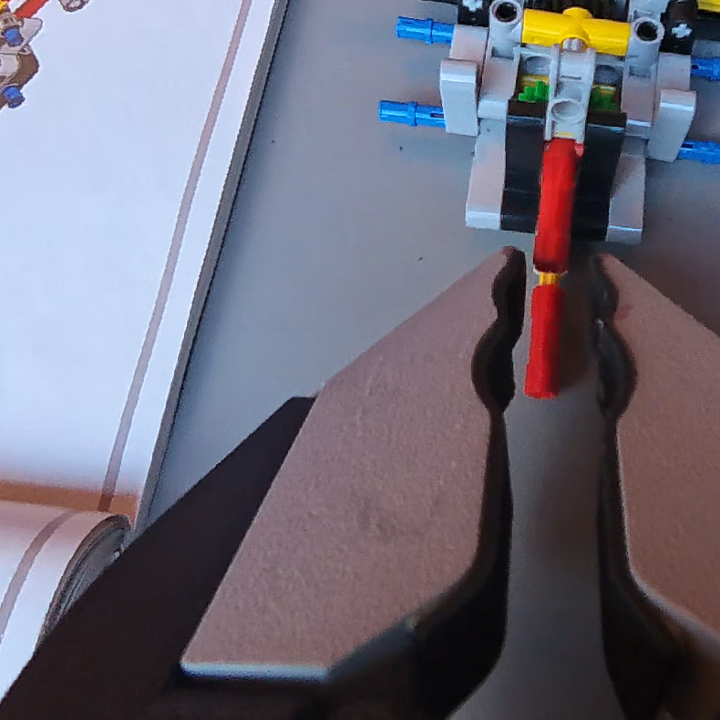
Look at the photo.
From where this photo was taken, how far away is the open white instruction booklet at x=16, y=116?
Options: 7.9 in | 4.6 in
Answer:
7.9 in
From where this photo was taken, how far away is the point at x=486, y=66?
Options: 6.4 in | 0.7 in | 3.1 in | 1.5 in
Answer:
6.4 in
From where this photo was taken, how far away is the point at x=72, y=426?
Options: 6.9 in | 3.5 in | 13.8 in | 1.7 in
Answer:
6.9 in
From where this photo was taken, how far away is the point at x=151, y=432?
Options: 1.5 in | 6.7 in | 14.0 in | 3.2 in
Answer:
6.7 in
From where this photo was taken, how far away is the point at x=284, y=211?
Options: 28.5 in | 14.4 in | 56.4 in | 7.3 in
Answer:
7.3 in
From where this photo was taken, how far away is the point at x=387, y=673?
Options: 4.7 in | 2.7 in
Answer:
2.7 in
